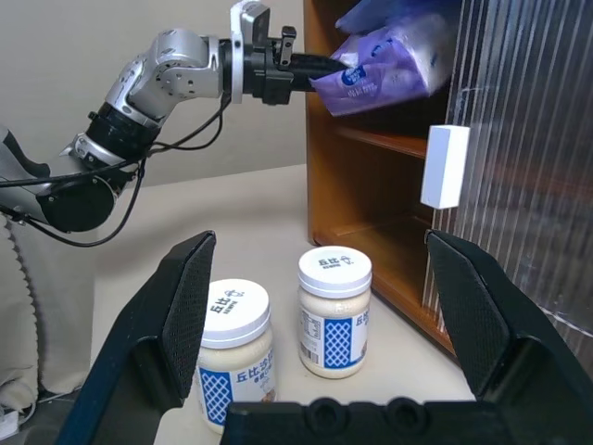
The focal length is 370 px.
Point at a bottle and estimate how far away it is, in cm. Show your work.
Pixel: (334, 273)
Edges: (334, 247), (334, 377)
Apparent span = 377 - 247 = 130 px
True span ~ 10.0 cm
Depth = focal length * true span / apparent span = 370 * 10.0 / 130 = 28.5 cm
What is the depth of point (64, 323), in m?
1.058
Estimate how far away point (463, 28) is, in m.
0.227
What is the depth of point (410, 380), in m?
0.281
